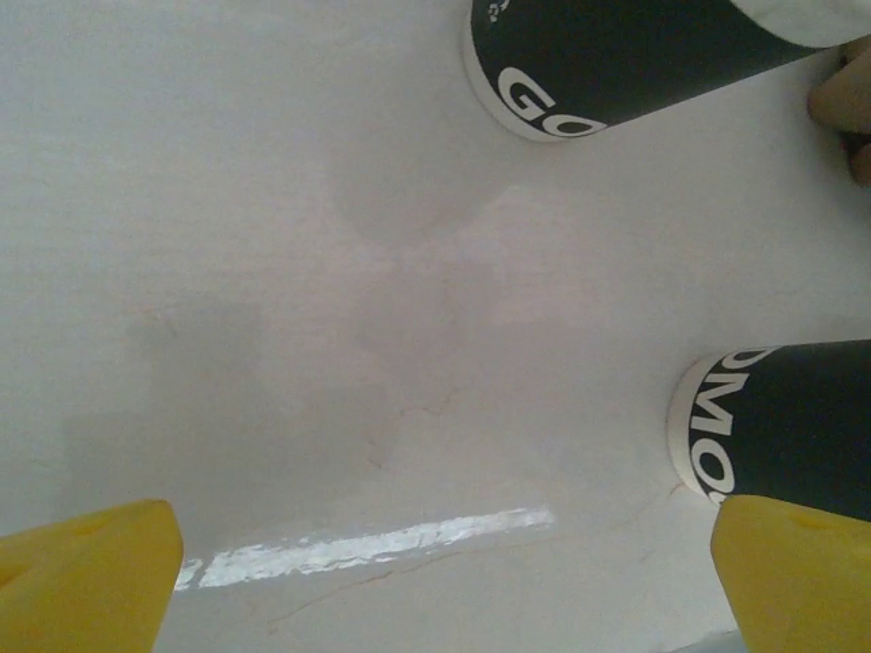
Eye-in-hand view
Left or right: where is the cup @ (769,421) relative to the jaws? right
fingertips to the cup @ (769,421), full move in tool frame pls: 4.1 inches right, 1.1 inches down, 2.7 inches forward
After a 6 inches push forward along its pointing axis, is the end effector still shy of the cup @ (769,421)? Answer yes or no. no
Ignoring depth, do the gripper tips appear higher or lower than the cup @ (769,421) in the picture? lower
